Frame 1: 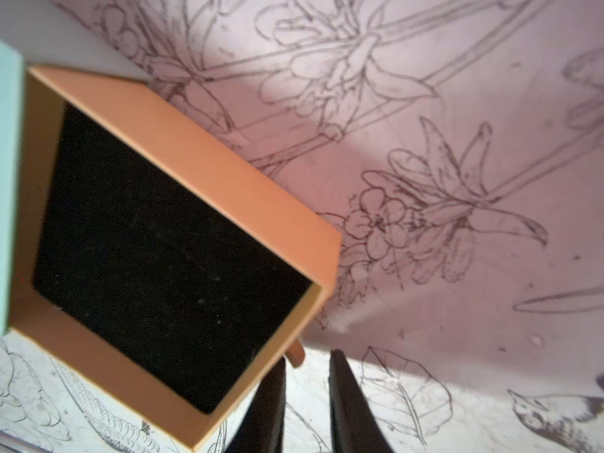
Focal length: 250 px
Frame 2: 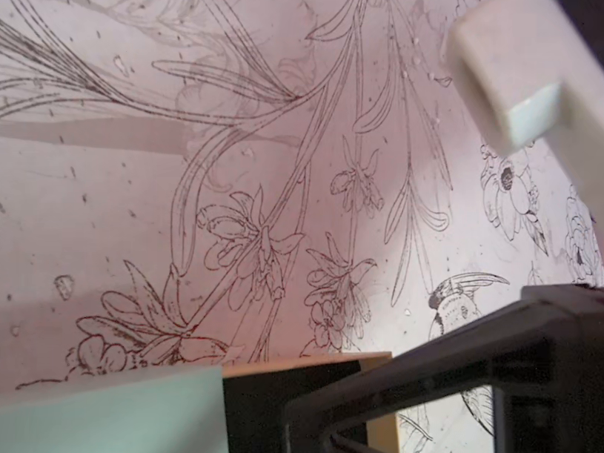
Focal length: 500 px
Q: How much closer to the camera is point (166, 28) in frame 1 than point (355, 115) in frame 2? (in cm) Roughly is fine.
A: 18 centimeters
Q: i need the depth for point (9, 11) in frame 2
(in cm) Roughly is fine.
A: ~14 centimeters
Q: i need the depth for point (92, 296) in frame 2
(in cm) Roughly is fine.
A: ~14 centimeters
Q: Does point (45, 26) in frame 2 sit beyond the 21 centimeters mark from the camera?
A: no
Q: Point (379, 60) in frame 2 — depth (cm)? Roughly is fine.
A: ~28 centimeters
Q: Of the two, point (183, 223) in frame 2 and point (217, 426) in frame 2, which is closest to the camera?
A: point (217, 426) in frame 2
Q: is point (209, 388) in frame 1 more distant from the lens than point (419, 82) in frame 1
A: yes
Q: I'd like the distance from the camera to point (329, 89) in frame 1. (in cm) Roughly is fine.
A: ~7 centimeters
